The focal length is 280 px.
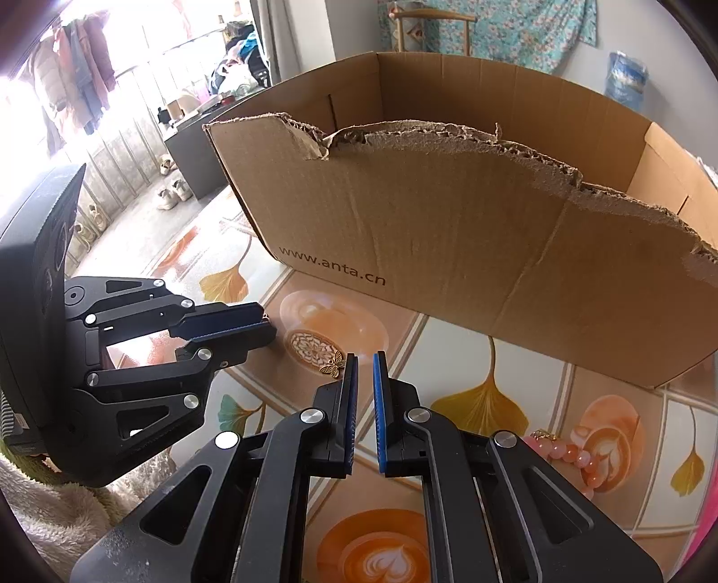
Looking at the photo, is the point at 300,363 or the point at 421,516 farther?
the point at 300,363

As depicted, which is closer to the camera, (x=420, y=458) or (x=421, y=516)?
(x=420, y=458)

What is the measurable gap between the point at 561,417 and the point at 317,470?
0.411 feet

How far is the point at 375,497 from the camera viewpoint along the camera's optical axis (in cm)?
10.3

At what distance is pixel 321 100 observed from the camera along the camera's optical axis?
6.79 inches

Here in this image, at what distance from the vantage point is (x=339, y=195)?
0.105 meters

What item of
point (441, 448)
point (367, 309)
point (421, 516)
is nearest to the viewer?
point (441, 448)

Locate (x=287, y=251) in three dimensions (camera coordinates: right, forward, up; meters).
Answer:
(-0.045, 0.169, 0.025)

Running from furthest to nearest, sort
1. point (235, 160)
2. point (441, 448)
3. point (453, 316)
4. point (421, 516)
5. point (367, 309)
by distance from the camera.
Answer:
point (367, 309)
point (453, 316)
point (235, 160)
point (421, 516)
point (441, 448)

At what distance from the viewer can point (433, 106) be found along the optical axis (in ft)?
0.730

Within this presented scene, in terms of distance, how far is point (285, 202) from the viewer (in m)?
0.126

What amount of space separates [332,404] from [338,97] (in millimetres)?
222

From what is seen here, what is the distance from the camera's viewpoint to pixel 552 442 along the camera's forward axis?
0.095 m

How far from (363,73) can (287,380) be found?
0.263 meters

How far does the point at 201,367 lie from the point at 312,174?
0.341 ft

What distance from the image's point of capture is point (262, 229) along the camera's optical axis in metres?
0.162

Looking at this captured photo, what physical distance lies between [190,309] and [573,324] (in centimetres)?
19.7

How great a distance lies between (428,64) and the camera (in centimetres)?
18.9

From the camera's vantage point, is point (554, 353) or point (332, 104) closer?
point (554, 353)

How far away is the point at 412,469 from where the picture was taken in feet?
0.214

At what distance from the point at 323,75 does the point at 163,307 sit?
198mm

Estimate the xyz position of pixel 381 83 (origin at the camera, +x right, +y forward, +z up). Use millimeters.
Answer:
(22, 225, 216)

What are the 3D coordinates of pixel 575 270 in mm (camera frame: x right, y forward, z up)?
(75, 74, 7)
